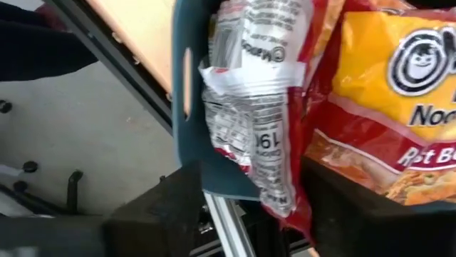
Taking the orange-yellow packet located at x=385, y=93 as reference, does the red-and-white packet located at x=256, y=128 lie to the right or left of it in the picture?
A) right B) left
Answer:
B)
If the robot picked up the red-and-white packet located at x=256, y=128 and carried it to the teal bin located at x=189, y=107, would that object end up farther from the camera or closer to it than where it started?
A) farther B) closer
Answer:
A)
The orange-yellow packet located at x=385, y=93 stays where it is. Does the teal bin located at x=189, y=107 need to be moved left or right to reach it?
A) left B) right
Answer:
B)
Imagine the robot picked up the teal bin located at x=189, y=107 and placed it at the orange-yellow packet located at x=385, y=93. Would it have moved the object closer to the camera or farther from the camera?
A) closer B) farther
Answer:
A)
